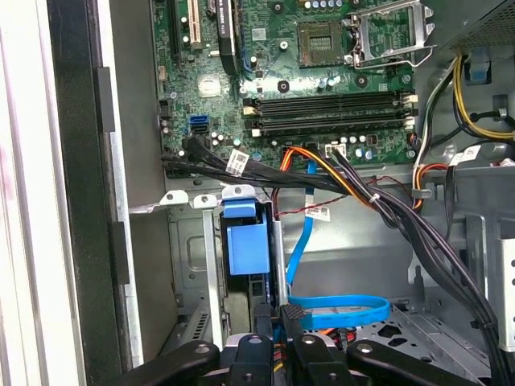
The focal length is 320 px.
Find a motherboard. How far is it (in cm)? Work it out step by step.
Pixel: (260, 78)
Endpoints: (157, 83), (412, 83)
Apparent span = 412 - 157 = 255 px
True span ≈ 24.5 cm
Distance = focal length * true span / apparent span = 320 * 24.5 / 255 = 30.7 cm
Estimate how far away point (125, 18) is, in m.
0.23
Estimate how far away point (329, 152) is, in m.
0.28
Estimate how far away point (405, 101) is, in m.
0.29
